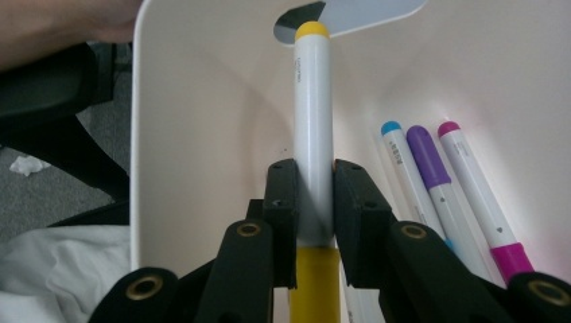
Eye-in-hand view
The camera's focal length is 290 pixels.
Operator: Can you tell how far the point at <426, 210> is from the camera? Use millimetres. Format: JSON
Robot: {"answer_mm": 189}
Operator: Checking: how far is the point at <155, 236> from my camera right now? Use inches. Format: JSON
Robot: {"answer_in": 3.3}
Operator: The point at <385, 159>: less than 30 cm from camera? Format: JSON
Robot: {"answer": true}
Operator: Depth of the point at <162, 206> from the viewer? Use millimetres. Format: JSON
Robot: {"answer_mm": 91}
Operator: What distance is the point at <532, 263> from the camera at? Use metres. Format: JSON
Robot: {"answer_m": 0.180}
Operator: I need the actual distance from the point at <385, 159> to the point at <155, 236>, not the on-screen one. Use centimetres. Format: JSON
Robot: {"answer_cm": 17.3}
